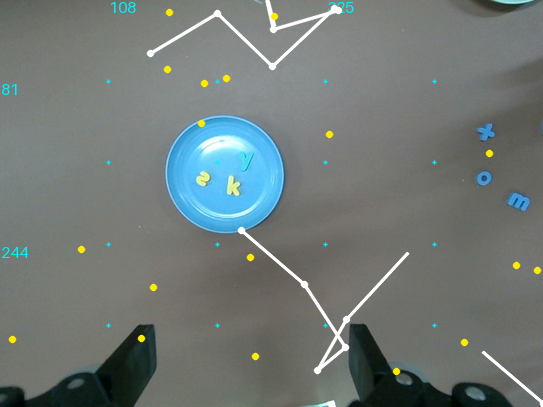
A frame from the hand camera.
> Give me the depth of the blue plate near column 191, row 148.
Close to 55.6 cm.
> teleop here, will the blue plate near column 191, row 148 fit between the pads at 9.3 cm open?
No.
